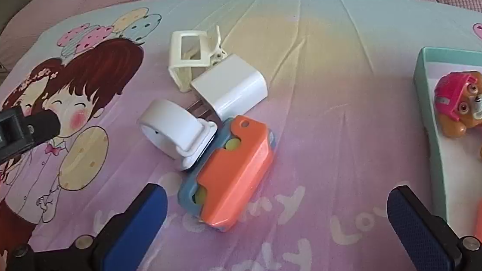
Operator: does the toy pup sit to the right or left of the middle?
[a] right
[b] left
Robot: a
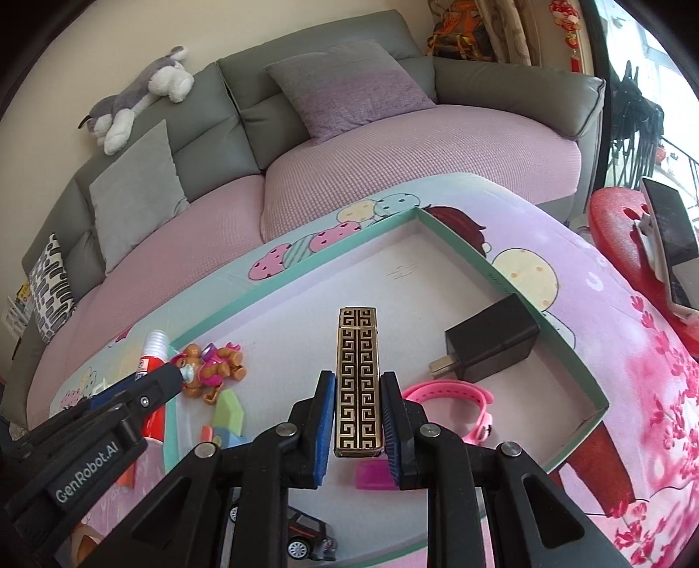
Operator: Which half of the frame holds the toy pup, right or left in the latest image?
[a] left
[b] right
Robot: a
